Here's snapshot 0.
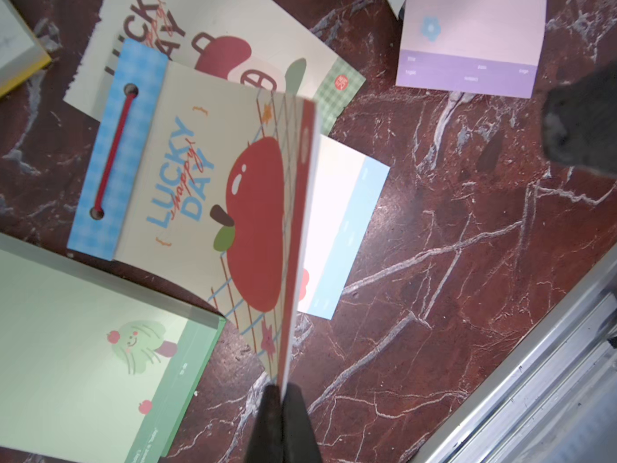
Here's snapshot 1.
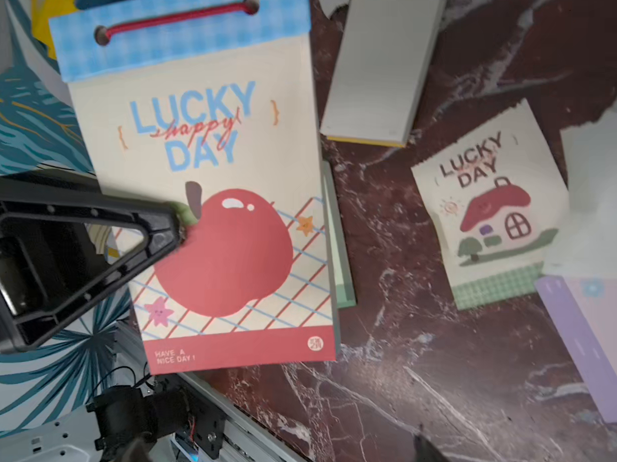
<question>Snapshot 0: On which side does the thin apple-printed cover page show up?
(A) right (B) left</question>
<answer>(B) left</answer>
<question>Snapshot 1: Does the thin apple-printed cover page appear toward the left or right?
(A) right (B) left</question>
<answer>(B) left</answer>
